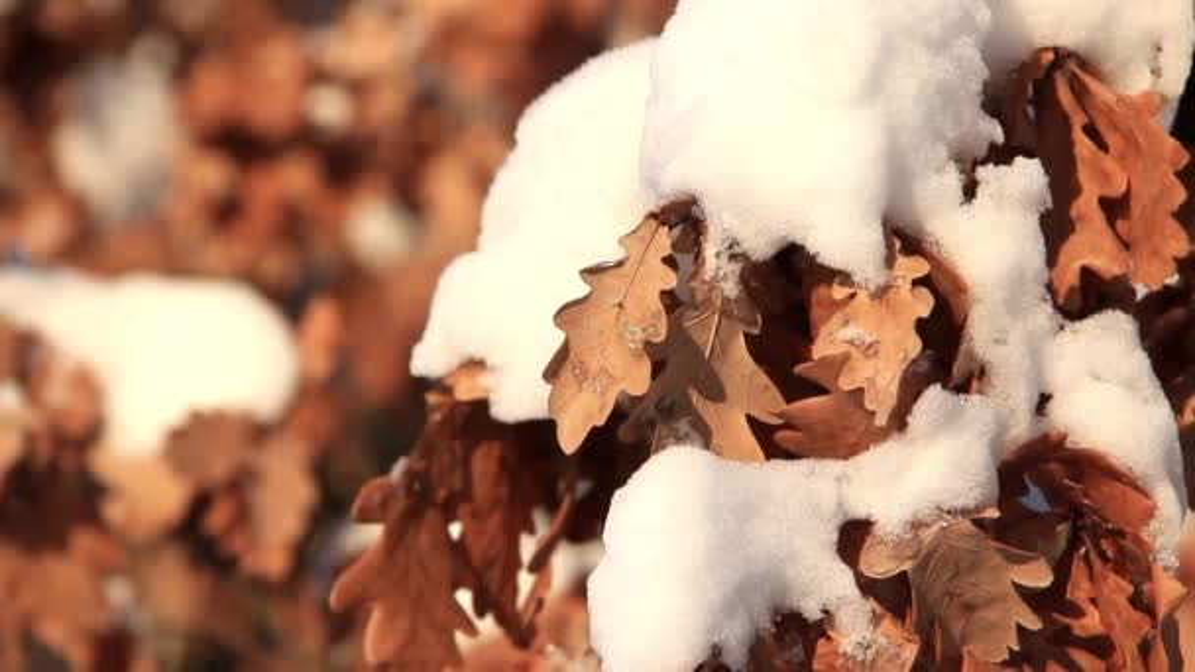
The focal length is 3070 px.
does the oak leaf @ (610, 335) sit further than 2000 mm away from the lens
[a] No [b] Yes
Answer:
a
The point at (846, 160) is how far from the camera?
[a] 1121 mm [b] 1880 mm
Answer:
a
Guess how far the point at (1089, 136) is from the lens.
[a] 1213 mm [b] 674 mm [c] 374 mm
Answer:
a
The point at (873, 171) closer than 600 mm to the lens?
[a] No [b] Yes
Answer:
a
What's the distance from my viewpoint to the point at (1156, 527)?
[a] 1155 mm [b] 571 mm
Answer:
a
Taking depth into account, what's the distance between the oak leaf @ (610, 335) and the point at (873, 171)?
[a] 113 mm [b] 73 mm
Answer:
a
